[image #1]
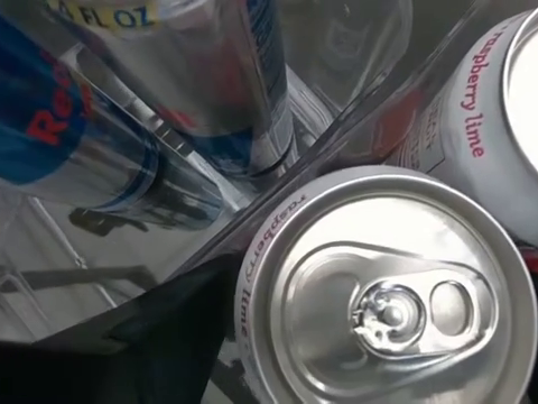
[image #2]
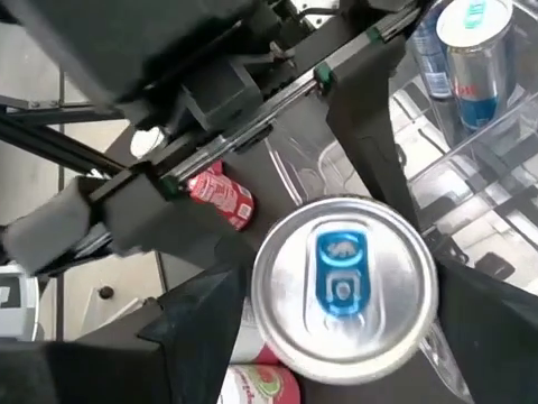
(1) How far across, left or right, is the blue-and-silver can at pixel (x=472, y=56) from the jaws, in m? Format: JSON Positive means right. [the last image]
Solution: {"right_m": 0.119}
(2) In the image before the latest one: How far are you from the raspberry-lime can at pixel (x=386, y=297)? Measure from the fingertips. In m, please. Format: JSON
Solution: {"answer_m": 0.036}
